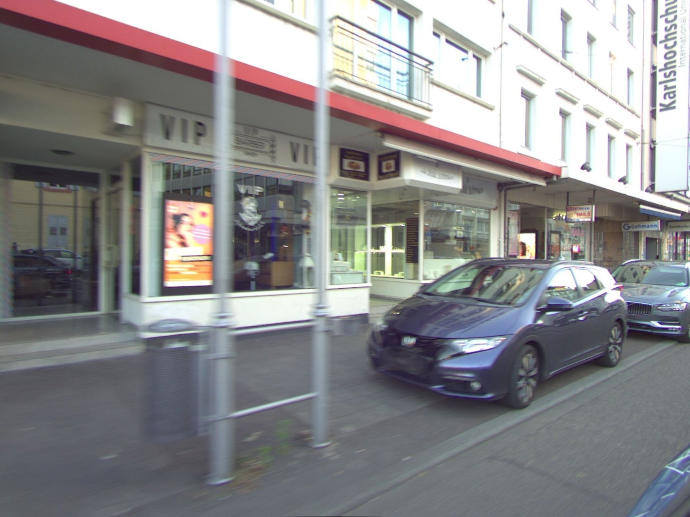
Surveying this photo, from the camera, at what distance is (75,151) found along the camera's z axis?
20.7 ft

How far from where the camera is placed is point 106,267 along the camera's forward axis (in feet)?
37.5

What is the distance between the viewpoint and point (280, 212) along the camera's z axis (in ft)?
24.6

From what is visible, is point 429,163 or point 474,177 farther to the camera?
point 474,177

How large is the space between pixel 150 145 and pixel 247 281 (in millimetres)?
4467

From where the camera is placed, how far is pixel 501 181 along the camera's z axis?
1204 cm

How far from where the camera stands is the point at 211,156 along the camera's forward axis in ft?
21.1

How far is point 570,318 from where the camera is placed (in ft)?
16.0

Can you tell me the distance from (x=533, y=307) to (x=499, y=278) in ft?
6.01

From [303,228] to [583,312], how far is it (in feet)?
15.9

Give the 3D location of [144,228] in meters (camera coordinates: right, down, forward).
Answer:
(-2.75, -0.39, 5.80)

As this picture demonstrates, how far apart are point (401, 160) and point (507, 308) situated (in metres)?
4.23

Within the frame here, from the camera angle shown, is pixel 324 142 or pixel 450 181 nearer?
pixel 324 142

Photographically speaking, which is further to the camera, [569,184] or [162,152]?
[569,184]

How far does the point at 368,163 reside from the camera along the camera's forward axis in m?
8.31

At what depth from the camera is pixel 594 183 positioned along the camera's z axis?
12.2 meters

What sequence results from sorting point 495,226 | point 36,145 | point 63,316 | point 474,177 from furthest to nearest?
1. point 495,226
2. point 474,177
3. point 63,316
4. point 36,145

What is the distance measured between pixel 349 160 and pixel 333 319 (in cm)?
291

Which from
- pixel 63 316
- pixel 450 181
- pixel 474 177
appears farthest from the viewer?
pixel 474 177

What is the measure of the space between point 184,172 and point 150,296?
6.47m

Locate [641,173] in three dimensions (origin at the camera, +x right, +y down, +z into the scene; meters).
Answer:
(13.78, -3.81, 20.27)

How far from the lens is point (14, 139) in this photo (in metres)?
5.61

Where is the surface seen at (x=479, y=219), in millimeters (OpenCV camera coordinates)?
(3745, -1047, 12046)
